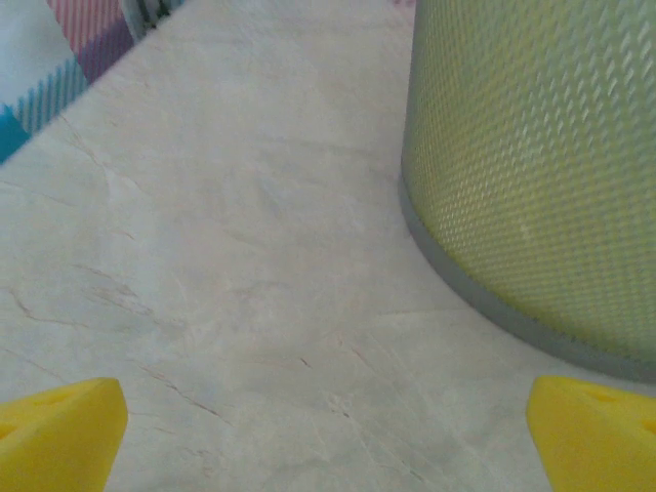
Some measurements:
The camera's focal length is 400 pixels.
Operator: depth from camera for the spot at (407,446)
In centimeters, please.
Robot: 14.9 centimeters, roughly.
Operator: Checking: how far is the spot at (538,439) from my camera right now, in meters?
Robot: Maybe 0.090 meters.
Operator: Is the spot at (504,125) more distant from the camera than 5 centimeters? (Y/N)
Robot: Y.
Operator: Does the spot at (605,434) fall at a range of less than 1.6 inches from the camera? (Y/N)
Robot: N.
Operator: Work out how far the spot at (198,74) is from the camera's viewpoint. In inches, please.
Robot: Somewhere near 12.4 inches.
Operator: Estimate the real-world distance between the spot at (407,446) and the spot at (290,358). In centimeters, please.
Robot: Roughly 5.7 centimeters in a straight line.
